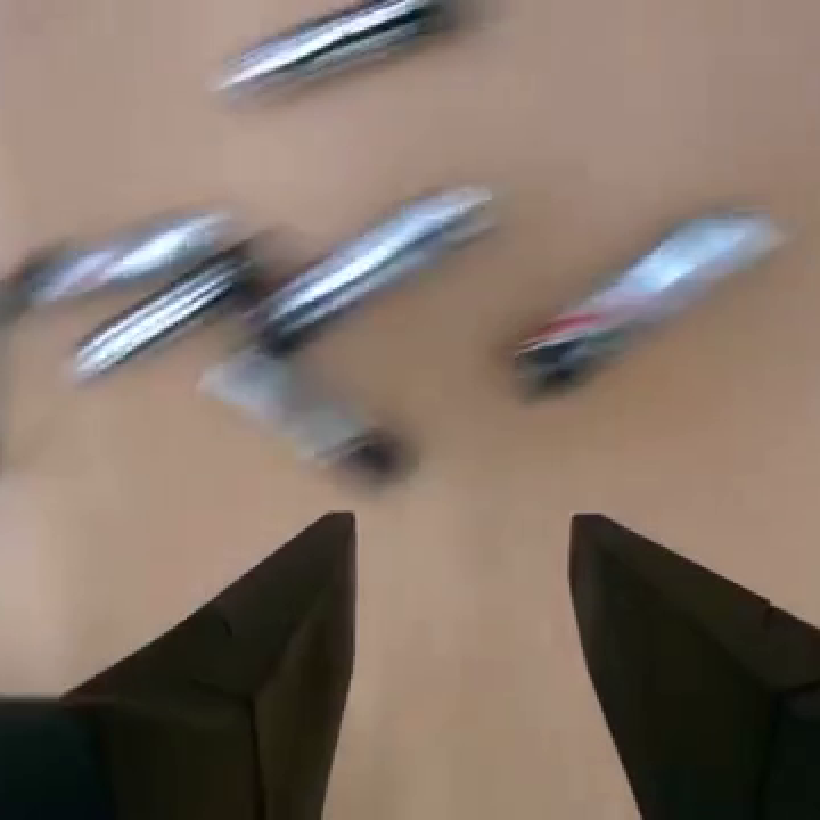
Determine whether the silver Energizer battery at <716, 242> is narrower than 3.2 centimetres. Yes
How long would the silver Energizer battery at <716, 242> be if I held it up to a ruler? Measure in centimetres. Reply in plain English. At its longest, the silver Energizer battery at <716, 242> measures roughly 5.6 centimetres.
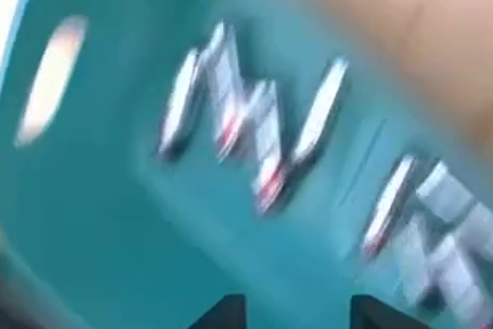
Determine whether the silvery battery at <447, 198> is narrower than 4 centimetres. Yes
